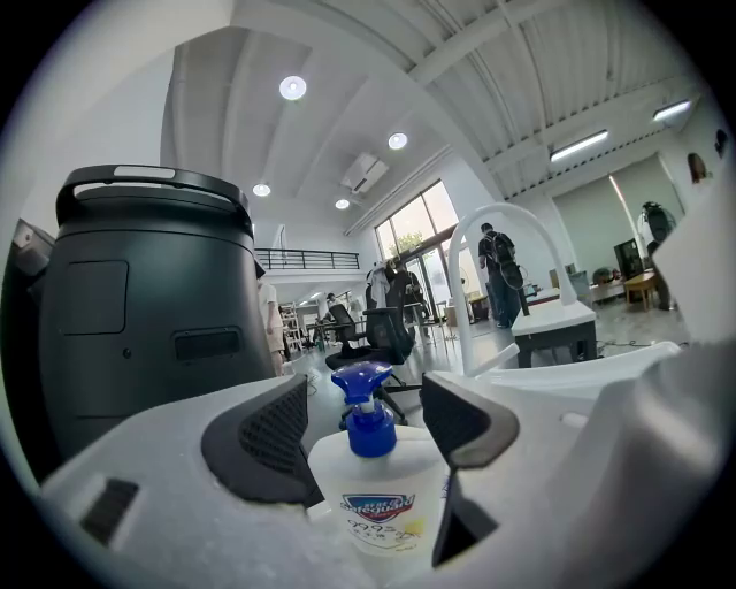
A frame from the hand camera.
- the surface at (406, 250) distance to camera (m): 5.75
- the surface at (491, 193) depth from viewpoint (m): 2.60
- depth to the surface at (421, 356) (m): 2.37
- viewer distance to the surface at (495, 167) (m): 2.05
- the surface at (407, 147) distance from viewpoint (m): 4.12
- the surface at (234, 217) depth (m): 0.33
